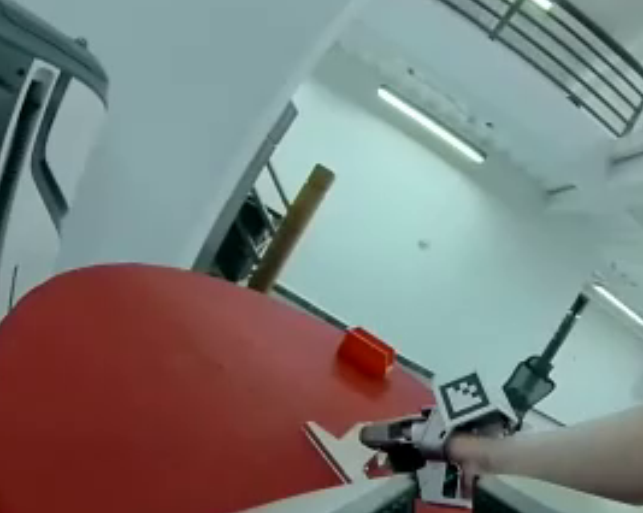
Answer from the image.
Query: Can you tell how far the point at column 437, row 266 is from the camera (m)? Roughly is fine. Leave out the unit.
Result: 3.87
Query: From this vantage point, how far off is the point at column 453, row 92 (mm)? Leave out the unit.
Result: 3011
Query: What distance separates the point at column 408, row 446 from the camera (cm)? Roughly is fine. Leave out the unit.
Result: 40
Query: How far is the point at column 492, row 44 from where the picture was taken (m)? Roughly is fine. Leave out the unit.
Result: 2.52
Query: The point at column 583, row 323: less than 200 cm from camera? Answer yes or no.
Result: no
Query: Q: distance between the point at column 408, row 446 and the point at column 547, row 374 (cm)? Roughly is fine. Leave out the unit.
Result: 330
